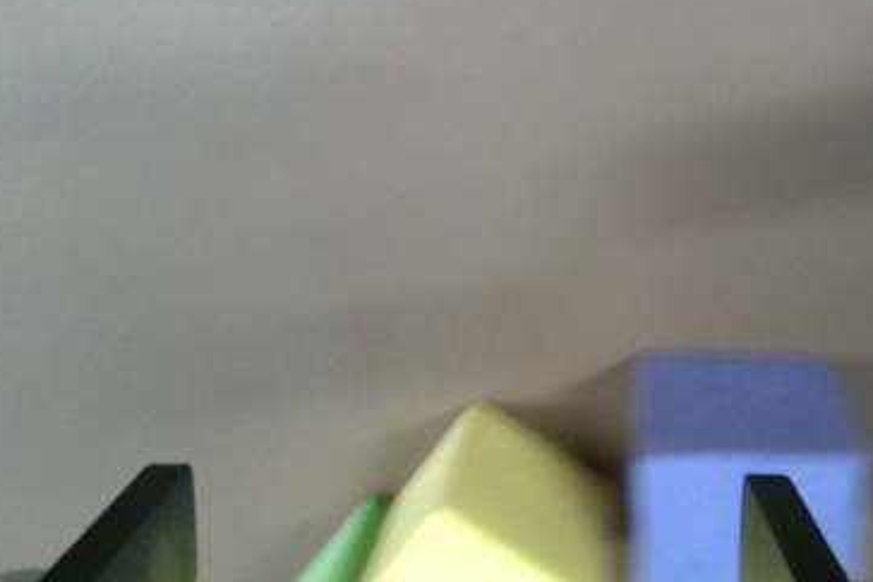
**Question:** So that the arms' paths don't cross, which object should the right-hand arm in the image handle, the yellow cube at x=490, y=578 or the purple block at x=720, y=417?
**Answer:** the purple block

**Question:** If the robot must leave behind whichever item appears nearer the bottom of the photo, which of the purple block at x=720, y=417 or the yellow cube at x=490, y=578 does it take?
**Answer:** the purple block

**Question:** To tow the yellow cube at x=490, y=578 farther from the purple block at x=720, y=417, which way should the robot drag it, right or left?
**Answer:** left

